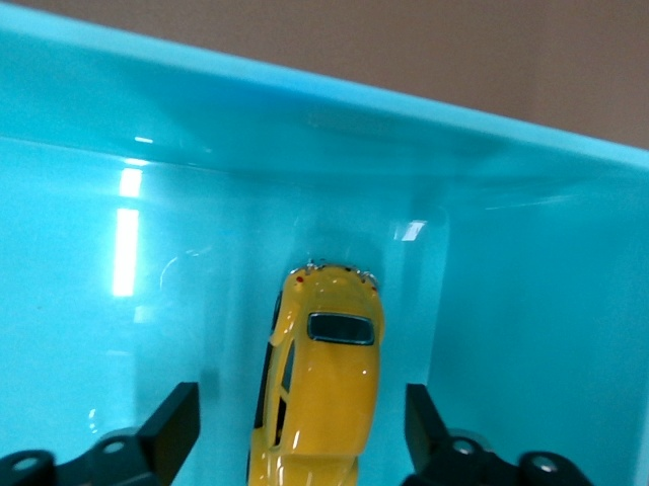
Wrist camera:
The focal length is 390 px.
[request] I need to line up with the car at (319,389). How far sideways? Answer in millimeters. Number only. Count right as positive.
[reply] 7
